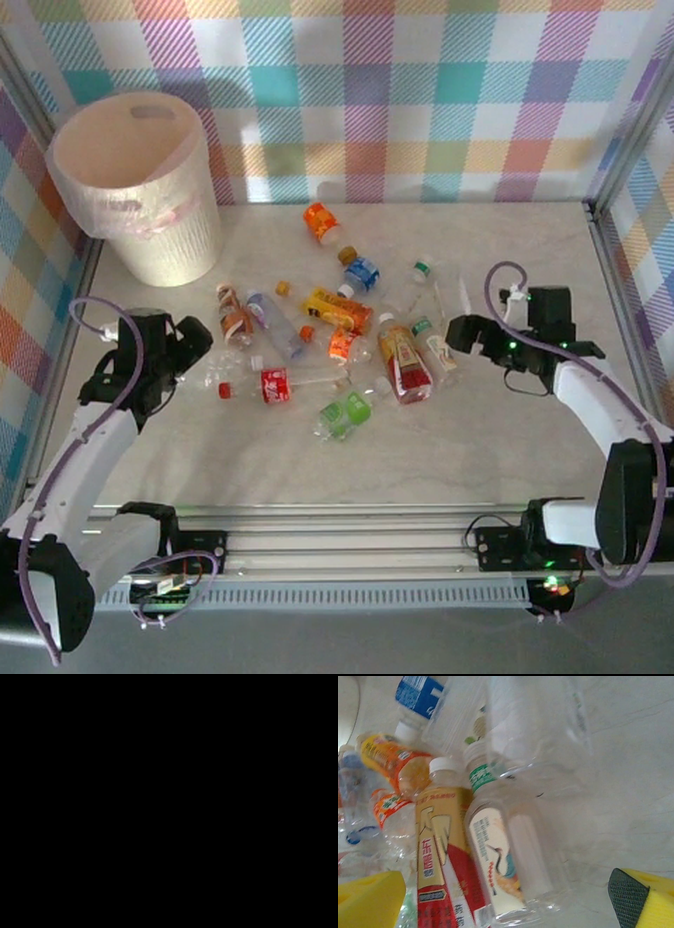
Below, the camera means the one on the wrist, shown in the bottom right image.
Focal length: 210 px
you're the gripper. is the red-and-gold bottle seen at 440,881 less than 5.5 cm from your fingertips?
no
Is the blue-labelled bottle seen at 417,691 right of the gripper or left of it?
left
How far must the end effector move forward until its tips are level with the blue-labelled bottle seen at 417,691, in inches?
about 8.6 in
